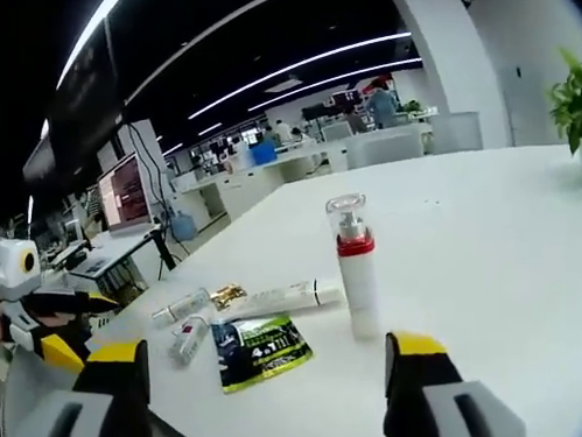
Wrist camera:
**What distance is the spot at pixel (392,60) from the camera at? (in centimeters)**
422.9 cm

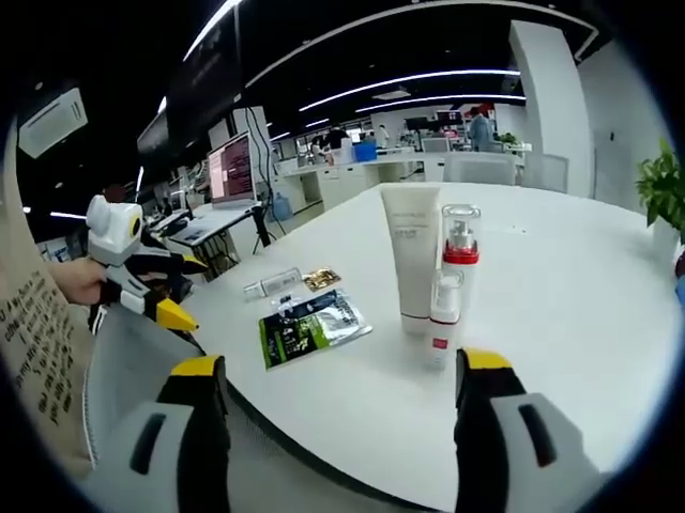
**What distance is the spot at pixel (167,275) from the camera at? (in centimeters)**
26.2 cm

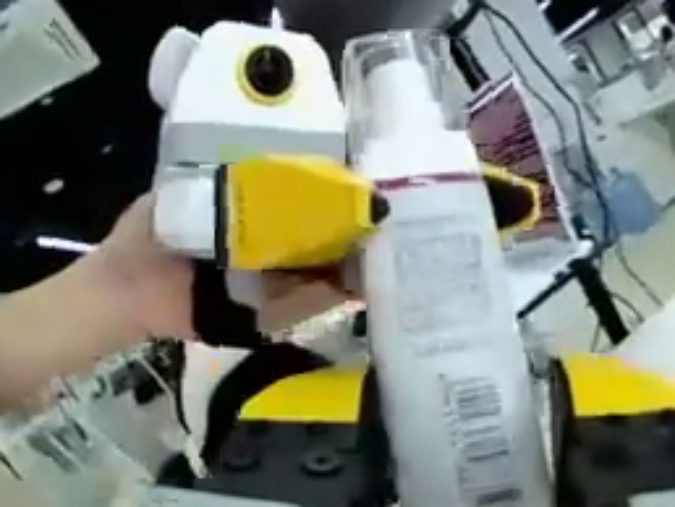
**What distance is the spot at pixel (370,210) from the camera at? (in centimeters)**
10.1 cm

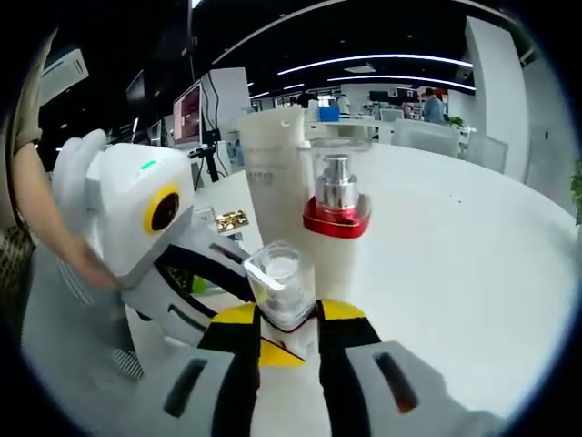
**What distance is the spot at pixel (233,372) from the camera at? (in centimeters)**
4.8 cm

